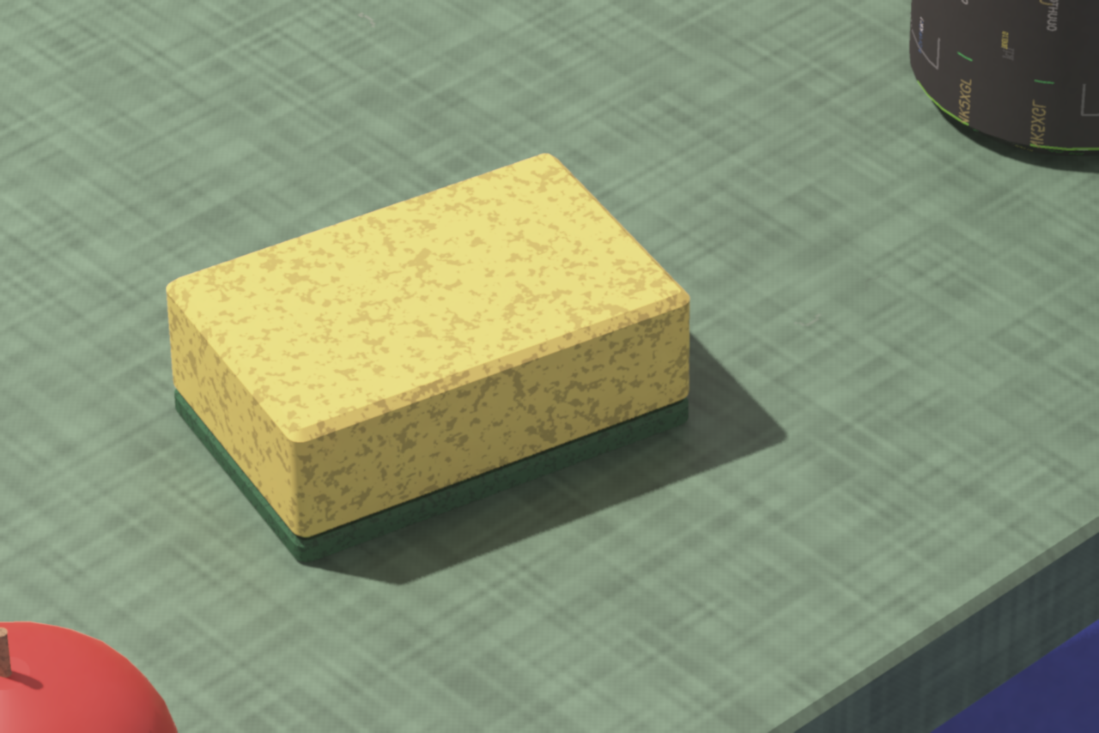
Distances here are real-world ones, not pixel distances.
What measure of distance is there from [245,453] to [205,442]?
0.90 inches

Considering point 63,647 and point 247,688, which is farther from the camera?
point 247,688

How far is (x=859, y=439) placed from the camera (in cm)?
103.2

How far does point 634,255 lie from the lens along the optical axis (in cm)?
102.5

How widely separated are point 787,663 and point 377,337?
0.362 ft

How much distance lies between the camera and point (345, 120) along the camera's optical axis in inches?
44.27

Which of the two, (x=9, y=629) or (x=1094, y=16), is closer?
(x=9, y=629)

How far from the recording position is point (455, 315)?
3.311 feet

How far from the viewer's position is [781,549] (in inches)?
39.51

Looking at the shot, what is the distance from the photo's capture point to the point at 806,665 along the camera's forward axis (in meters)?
0.975

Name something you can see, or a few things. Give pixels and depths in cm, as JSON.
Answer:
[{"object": "sponge", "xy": [428, 355], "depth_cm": 99.9}]

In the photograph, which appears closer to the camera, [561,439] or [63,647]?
[63,647]

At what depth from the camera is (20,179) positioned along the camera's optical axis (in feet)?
3.633

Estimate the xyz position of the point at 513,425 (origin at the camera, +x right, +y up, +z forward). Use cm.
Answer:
(-0.7, -1.2, 100.8)

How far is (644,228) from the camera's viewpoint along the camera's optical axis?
42.94 inches

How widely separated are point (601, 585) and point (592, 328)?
54 millimetres

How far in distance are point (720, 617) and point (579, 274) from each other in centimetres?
8.3

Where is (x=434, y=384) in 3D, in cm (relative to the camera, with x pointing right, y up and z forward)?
(-2.4, -0.4, 99.2)
